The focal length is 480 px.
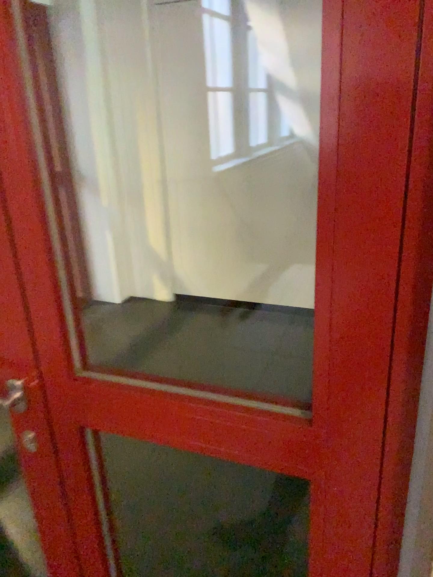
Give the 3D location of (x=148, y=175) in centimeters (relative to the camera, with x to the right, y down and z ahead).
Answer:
(-51, -81, 366)

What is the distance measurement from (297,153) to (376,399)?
281 centimetres

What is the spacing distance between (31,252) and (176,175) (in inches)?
116

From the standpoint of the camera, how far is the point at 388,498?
648 millimetres

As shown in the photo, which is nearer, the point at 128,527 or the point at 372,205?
the point at 372,205

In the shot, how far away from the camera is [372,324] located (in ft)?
1.86

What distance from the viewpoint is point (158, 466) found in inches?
85.0

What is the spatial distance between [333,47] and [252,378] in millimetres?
2407

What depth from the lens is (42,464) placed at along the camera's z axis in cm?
92

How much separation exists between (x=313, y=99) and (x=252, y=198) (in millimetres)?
773

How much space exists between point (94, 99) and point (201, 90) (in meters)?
0.78

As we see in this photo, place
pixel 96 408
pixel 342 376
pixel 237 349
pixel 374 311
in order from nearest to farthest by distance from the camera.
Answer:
pixel 374 311 < pixel 342 376 < pixel 96 408 < pixel 237 349

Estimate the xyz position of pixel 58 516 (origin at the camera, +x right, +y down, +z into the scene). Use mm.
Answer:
(-310, 463, 946)

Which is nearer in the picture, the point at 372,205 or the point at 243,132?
the point at 372,205

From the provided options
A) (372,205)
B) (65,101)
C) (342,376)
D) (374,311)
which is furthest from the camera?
(65,101)

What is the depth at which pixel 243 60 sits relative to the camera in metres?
3.12

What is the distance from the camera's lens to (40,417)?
0.87 metres

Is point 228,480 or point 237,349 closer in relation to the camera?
point 228,480

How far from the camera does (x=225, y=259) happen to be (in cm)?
368

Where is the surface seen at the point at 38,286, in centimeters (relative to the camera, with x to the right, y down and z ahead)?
(-28, 1, 75)

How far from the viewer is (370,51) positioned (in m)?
0.47

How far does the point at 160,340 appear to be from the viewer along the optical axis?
10.9ft

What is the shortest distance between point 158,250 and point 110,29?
63.6 inches
